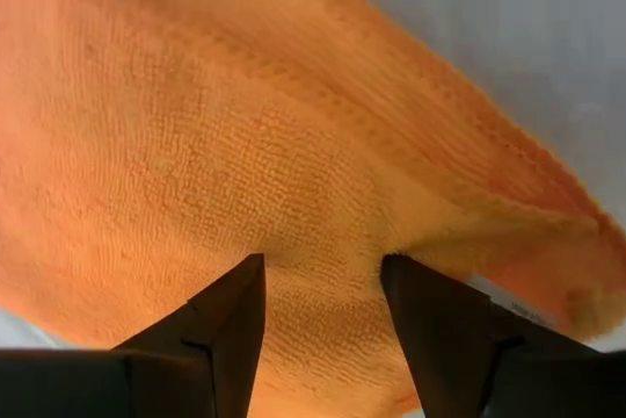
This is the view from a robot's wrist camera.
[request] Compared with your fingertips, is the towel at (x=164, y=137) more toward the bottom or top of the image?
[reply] top
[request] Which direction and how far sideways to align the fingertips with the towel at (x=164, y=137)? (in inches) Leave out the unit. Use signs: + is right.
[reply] -1.9
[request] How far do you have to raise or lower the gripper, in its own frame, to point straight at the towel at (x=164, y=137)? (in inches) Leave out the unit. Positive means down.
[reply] -1.5
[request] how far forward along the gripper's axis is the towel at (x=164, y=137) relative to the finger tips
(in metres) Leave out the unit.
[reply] 0.011
